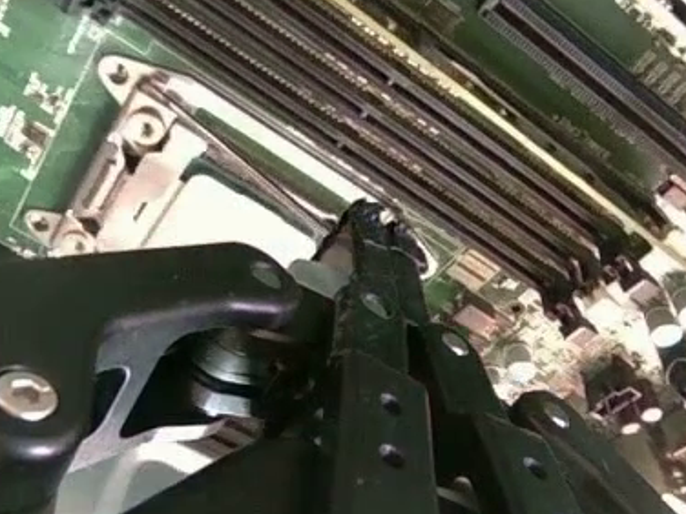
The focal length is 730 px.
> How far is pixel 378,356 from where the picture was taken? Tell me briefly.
Pixel 378,356 sits about 4.1 inches away.
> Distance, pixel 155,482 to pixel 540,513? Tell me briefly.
7.8 inches
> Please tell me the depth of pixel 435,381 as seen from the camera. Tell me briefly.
4.3 inches.
